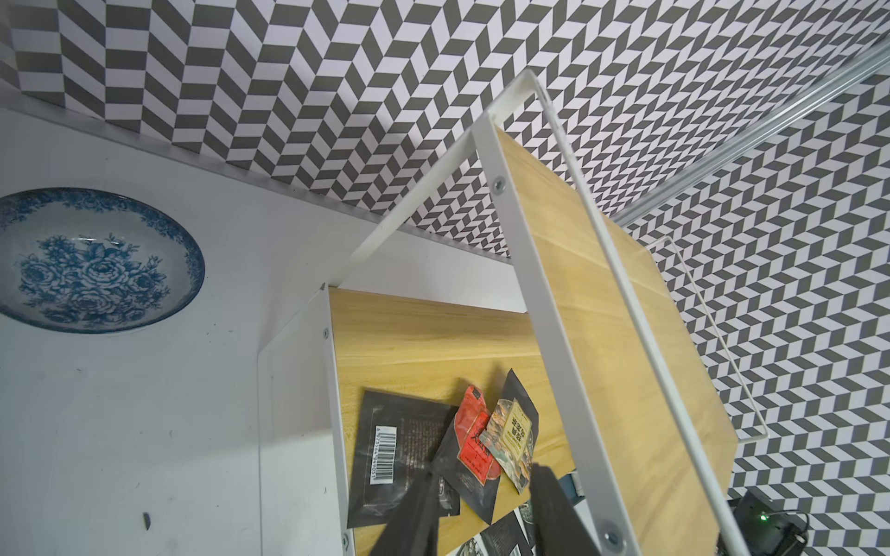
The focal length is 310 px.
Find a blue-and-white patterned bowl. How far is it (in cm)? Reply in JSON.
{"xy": [100, 263], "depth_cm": 26.2}
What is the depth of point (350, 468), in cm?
20.2
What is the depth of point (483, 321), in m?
0.366
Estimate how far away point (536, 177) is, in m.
0.159
